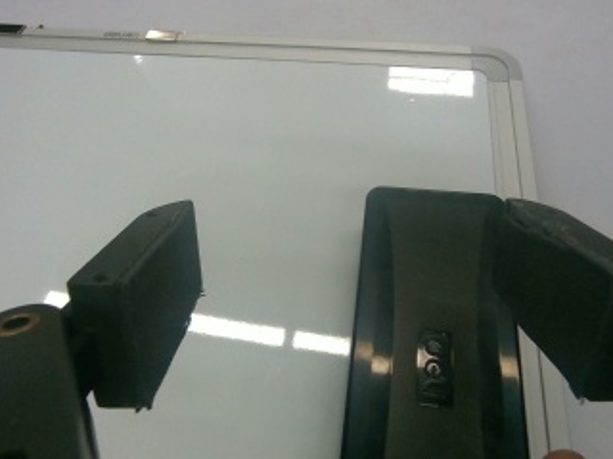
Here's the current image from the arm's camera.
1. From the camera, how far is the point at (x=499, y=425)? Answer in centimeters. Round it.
roughly 11 cm
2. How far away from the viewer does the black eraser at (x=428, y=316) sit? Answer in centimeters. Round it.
roughly 13 cm
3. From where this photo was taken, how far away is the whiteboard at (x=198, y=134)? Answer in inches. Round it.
roughly 8 in
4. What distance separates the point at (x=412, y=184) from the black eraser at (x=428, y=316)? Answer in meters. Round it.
roughly 0.08 m
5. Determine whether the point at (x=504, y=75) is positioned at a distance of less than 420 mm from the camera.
yes
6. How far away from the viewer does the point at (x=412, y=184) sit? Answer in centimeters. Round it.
roughly 19 cm
